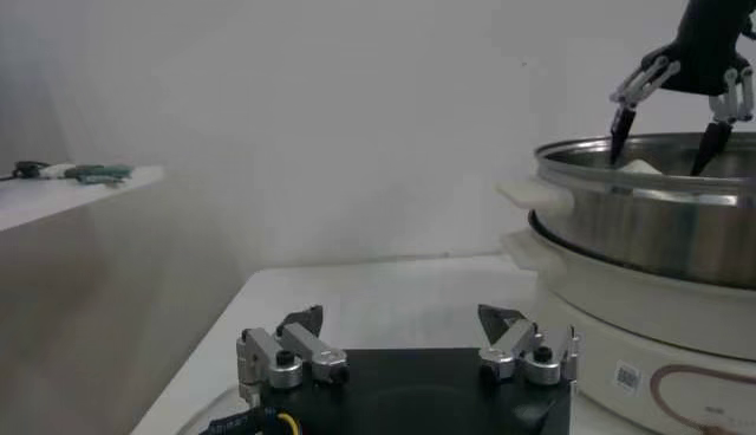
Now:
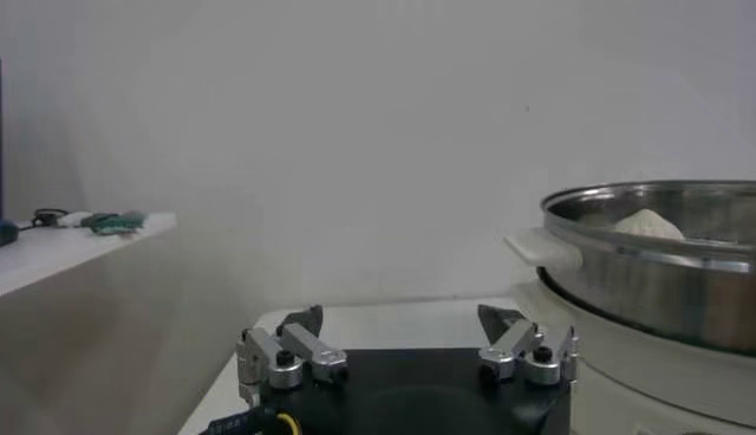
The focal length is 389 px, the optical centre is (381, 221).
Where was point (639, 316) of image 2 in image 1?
[629, 254]
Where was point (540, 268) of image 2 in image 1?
[531, 215]
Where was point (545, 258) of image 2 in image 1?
[536, 201]
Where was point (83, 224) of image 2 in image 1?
[66, 174]
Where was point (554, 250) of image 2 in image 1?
[546, 193]
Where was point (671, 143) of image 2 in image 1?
[666, 102]
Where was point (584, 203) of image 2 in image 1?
[576, 156]
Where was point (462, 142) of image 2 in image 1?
[456, 98]
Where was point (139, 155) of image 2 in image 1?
[123, 108]
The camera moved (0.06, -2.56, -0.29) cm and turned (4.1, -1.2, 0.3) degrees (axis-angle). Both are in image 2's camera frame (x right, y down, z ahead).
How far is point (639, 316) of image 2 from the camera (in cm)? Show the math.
In image 1: (629, 254)
Lens distortion: small
Without the rotation = (629, 254) rotated by (-4.1, 1.2, -0.3) degrees = (643, 282)
Parallax in y = 282 - 316 = -34 px
Pixels from centre = 282 - 221 = 61 px
Depth = (focal length * move down - pixels from centre * move ahead) / parallax = (389 * (-2.56) - 61 * (-0.29)) / (-34) = (-995.84 - (-17.69)) / (-34) = -978.15 / (-34) = 28.8 cm
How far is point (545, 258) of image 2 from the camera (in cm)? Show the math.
In image 1: (536, 201)
Lens distortion: small
Without the rotation = (536, 201) rotated by (-4.1, 1.2, -0.3) degrees = (545, 228)
Parallax in y = 228 - 258 = -30 px
Pixels from centre = 228 - 221 = 7 px
Depth = (focal length * move down - pixels from centre * move ahead) / parallax = (389 * (-2.56) - 7 * (-0.29)) / (-30) = (-995.84 - (-2.03)) / (-30) = -993.81 / (-30) = 33.1 cm
